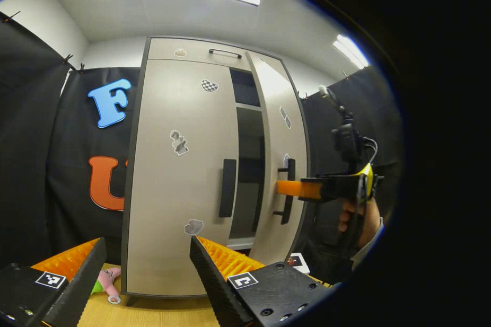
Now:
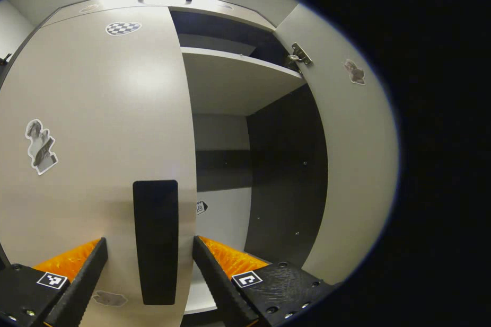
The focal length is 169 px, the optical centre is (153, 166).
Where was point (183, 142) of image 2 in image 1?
[235, 148]
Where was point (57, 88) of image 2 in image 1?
[185, 118]
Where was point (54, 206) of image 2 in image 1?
[184, 168]
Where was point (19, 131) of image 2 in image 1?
[165, 133]
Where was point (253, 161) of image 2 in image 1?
[261, 165]
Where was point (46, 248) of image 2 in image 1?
[172, 190]
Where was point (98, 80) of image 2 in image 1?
[205, 119]
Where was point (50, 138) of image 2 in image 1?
[184, 140]
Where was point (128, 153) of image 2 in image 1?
[217, 150]
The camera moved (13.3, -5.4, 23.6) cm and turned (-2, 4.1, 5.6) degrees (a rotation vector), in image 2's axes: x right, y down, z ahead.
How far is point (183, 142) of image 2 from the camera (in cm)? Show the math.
In image 1: (235, 148)
Lens distortion: too large to triangulate
Depth ≈ 13.5 cm
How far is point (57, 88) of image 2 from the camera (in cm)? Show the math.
In image 1: (185, 118)
Lens distortion: too large to triangulate
Depth ≈ 13.7 cm
